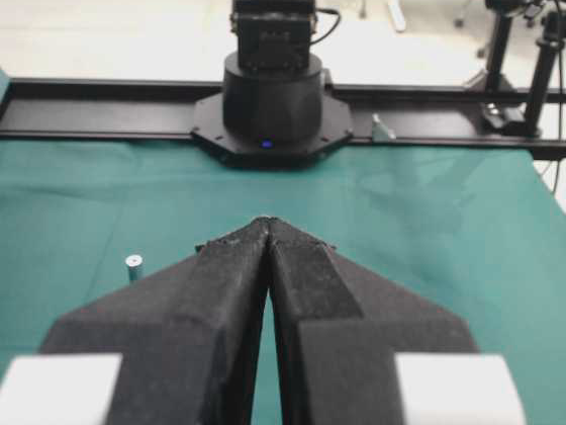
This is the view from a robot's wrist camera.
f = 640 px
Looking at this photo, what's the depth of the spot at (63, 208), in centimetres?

68.2 cm.

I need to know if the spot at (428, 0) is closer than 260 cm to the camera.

Nope.

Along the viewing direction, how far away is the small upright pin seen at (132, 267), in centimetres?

48.9 cm.

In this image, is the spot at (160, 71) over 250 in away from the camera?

Nope.

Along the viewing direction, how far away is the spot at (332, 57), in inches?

125.7 in.

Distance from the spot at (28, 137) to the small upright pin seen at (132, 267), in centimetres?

40.4 cm.

